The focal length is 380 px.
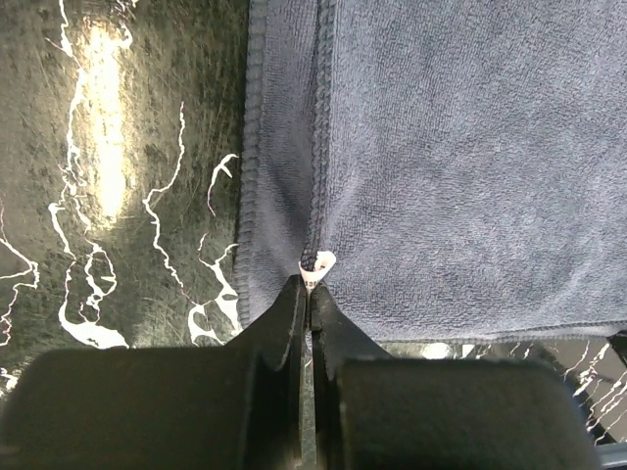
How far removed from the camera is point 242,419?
34 millimetres

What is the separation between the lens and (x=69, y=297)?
164mm

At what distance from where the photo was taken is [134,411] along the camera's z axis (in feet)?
0.10

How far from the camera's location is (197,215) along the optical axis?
15.8 centimetres

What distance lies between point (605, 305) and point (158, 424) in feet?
0.86

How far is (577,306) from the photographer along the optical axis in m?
0.21

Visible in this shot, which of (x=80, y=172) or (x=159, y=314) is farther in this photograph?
(x=159, y=314)

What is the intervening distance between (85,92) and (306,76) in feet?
0.24

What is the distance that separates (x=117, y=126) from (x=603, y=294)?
0.26 m

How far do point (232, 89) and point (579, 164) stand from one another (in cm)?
16.1

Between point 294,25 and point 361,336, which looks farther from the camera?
point 294,25

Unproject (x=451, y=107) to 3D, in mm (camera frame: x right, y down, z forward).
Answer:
(55, -53, 152)

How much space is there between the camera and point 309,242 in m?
0.15

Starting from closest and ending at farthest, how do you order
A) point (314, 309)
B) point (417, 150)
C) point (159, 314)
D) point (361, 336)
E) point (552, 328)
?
point (361, 336), point (314, 309), point (417, 150), point (159, 314), point (552, 328)

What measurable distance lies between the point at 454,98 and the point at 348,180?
5.3cm

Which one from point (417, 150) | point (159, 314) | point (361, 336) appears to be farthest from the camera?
point (159, 314)

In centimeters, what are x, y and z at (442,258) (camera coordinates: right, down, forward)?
(6.0, 1.0, 17.9)

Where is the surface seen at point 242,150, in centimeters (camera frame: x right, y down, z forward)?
(-2.8, -3.4, 14.7)

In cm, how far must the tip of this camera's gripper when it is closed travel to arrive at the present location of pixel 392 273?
4.6

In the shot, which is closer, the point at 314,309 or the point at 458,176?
the point at 314,309

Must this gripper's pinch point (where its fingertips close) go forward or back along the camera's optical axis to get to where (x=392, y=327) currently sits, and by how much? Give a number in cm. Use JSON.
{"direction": "forward", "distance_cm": 3.8}

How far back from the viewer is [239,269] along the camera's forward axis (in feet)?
0.56

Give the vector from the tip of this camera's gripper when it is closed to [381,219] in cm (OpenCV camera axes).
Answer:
(3.1, -2.7, 1.5)

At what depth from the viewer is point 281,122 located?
0.14m

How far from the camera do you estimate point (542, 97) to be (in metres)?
0.16

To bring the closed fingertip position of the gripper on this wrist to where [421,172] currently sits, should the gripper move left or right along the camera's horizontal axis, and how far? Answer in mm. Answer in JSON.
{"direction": "right", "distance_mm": 47}
